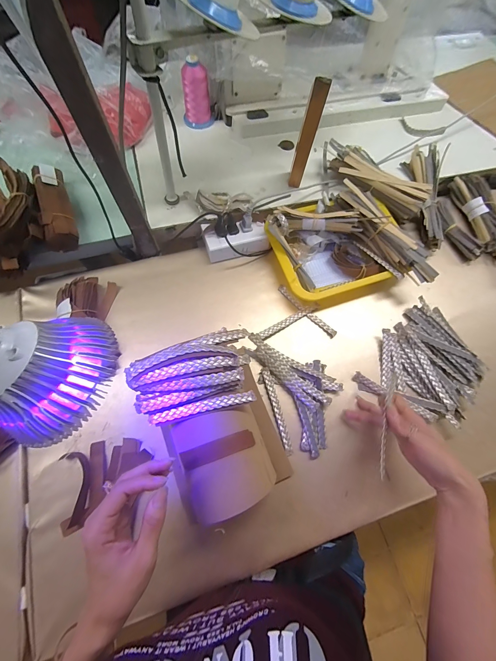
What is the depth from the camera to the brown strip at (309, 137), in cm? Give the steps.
Edges: (324, 77), (291, 188)
Real size parallel to the image plane ≈ 20.6 cm
Size in the image = √((324 − 291)² + (188 − 77)²) = 116 px
Focal length ≈ 270 px
Depth = focal length × real size ÷ size in the image = 270 × 20.6 ÷ 116 = 47.9 cm
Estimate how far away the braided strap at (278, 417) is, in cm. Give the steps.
Edges: (264, 369), (291, 453)
Real size parallel to the image plane ≈ 14.3 cm
Size in the image = √((291 − 264)² + (453 − 369)²) = 88 px
Depth = focal length × real size ÷ size in the image = 270 × 14.3 ÷ 88 = 43.9 cm
